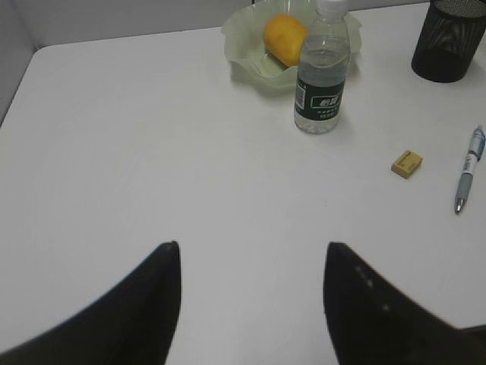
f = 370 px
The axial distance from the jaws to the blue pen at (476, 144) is 13.3 in.
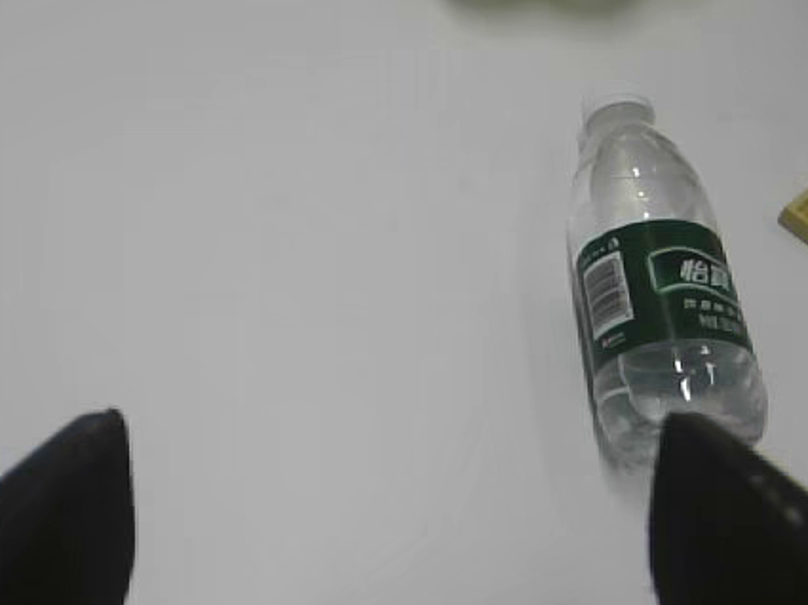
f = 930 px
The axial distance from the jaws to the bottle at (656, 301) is 8.5 in.
